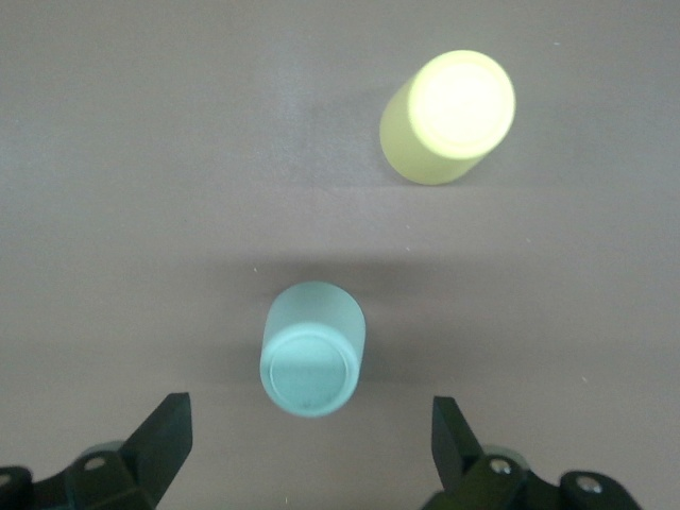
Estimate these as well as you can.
Prompt: How far is the yellow cup from the fingertips, broken down into sideways, up-down and forward-back?
(A) 68mm to the left / 127mm down / 66mm forward (B) 68mm to the right / 127mm down / 66mm forward (C) 68mm to the right / 127mm up / 66mm forward (D) 68mm to the left / 127mm up / 66mm forward
Response: C

